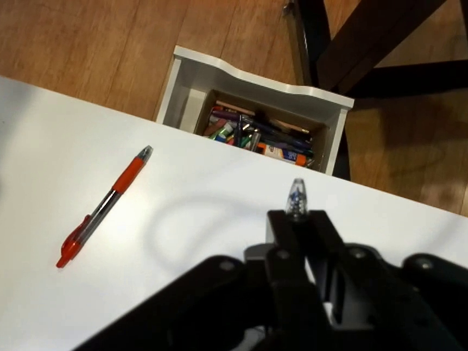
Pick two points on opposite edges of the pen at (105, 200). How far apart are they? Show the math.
Actual size ≈ 14.0 cm
Opposite edges: (56, 266), (148, 145)
Size in the image = √((148 - 56)² + (266 - 145)²) = 152 px
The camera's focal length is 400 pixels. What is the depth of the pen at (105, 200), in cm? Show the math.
Distance = focal length · actual size / size in the image = 400 · 14.0 / 152 = 36.8 cm
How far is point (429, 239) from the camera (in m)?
0.41
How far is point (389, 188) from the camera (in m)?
1.17
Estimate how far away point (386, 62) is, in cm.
114.6
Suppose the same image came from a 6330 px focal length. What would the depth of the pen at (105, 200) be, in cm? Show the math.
Distance = focal length · actual size / size in the image = 6330 · 14.0 / 152 = 583.0 cm
